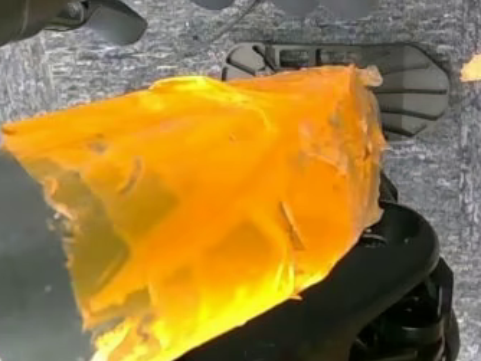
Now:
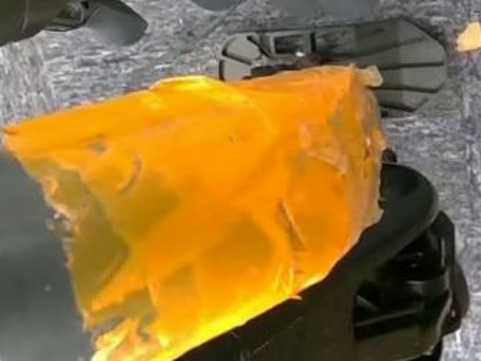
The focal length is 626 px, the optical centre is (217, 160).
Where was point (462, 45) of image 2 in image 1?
[466, 75]
